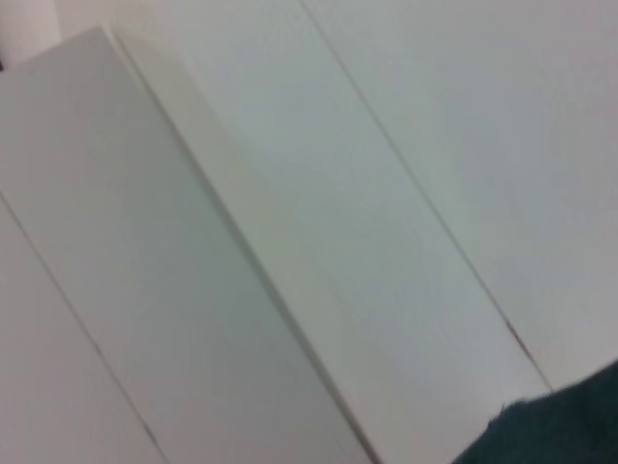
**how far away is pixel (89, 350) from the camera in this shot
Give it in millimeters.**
1358

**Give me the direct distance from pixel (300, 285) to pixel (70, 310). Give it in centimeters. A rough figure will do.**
50

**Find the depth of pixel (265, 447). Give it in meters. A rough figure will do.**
1.36

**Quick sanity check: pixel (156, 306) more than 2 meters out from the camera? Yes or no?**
no

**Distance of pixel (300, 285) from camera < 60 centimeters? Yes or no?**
no

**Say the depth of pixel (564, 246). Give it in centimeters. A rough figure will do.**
54

